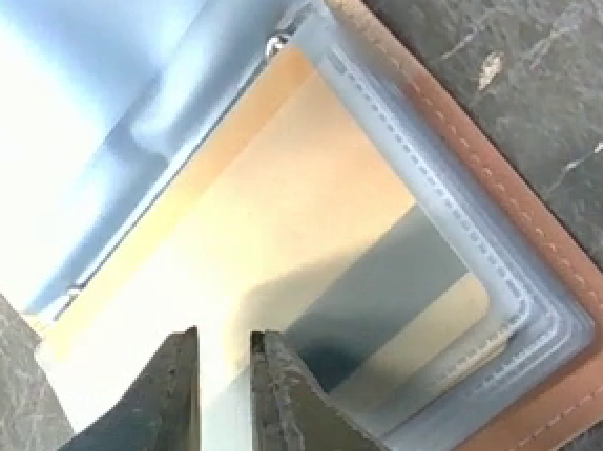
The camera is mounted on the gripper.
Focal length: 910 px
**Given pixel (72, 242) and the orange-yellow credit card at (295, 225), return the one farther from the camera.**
Pixel (72, 242) is more distant.

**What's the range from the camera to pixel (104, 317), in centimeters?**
It's roughly 17.8 cm from the lens.

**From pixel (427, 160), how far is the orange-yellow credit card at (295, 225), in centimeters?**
Just about 2.5 cm.

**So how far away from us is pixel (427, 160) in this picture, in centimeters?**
14.0 cm.

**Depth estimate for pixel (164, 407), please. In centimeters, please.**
10.5 cm from the camera.

